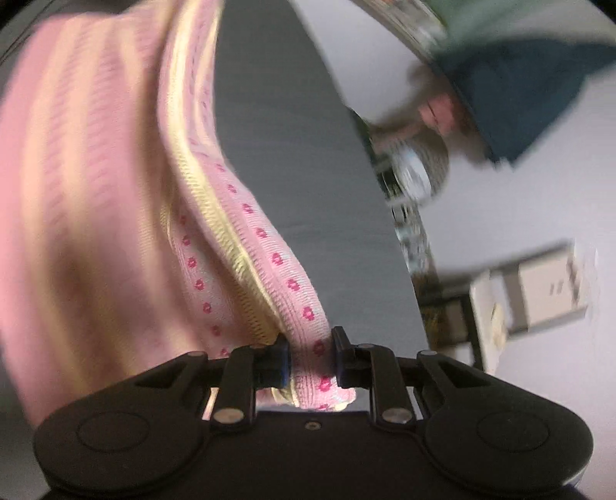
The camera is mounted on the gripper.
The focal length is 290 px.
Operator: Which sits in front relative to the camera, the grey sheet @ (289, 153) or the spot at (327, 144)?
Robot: Between the grey sheet @ (289, 153) and the spot at (327, 144), the one more in the foreground is the grey sheet @ (289, 153).
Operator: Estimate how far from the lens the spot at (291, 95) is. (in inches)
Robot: From the lens, the spot at (291, 95) is about 16.5 inches away.
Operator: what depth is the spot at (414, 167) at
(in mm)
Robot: Looking through the camera, the spot at (414, 167) is about 1271 millimetres away.
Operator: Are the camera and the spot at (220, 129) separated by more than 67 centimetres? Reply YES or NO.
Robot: NO.
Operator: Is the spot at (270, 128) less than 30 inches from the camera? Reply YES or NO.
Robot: YES.
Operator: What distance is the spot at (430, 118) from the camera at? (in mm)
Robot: In this image, the depth of the spot at (430, 118) is roughly 1117 millimetres.
